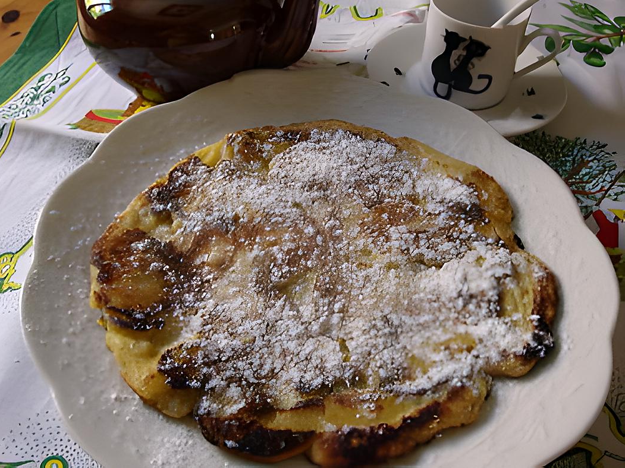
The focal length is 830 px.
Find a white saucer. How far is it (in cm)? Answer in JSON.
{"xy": [500, 116], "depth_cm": 46.8}
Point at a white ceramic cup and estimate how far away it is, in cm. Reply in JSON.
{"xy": [475, 44], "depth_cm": 45.6}
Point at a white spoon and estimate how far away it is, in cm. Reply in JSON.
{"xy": [524, 5], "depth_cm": 45.1}
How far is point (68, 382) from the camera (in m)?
0.356
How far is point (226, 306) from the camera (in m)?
0.373
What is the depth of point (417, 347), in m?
0.358
